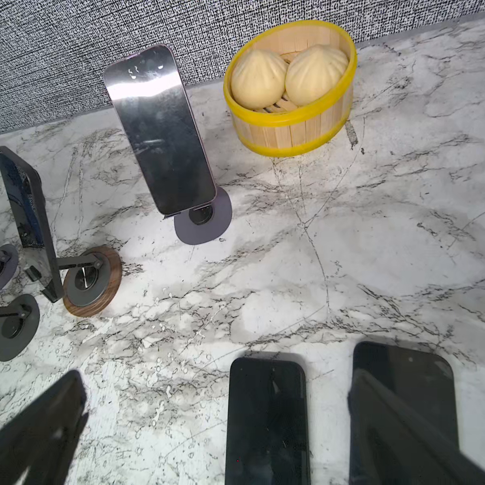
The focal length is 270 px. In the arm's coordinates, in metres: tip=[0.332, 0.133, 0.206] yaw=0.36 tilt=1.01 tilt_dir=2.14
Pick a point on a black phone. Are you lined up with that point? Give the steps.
Black phone: pixel (266, 458)
Where the gripper would land if lowered vertically: (284, 396)
Gap right in the image ≈ -0.021 m
Gap up in the image ≈ -0.044 m
Image right, in the arm's axes = (cos(yaw), sin(yaw)) = (cos(0.36), sin(0.36)) = (0.936, 0.352)
Image up, in the arm's axes = (-sin(yaw), cos(yaw)) = (-0.352, 0.936)
Move = gap right × image right + gap up × image up = -0.021 × (0.936, 0.352) + (-0.044) × (-0.352, 0.936) = (-0.004, -0.049) m
Goal = tip + move = (0.332, 0.133) + (-0.004, -0.049) = (0.328, 0.084) m
Distance to move = √((-0.004)² + (-0.049)²) = 0.049 m
Lined up (within 0.02 m)? 0.049 ≥ 0.02, so no
